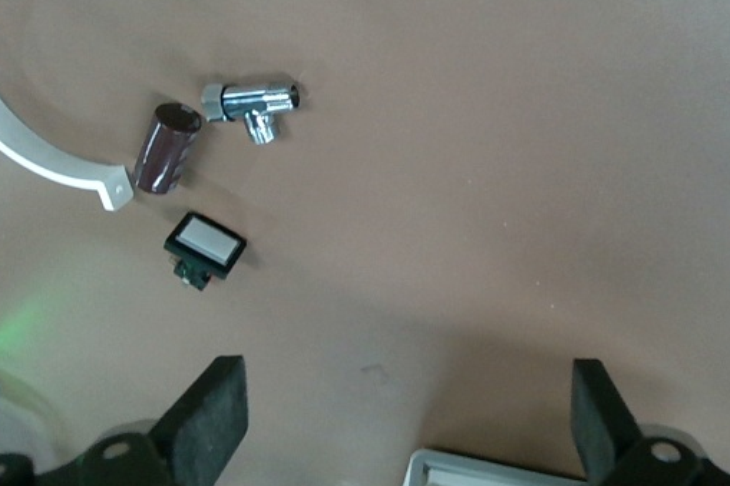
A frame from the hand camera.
Where does the white curved bracket at 39,152 sit relative to the end effector, in its frame, along all three axes in inches? Just the number. Use signs: + is left and down and forward.

(11.0, -2.4, 9.3)

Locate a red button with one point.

not visible

am i left of the chrome fitting at 253,101

no

Checking alignment with the brown cylinder at 165,149: does the arm go left or right?

left

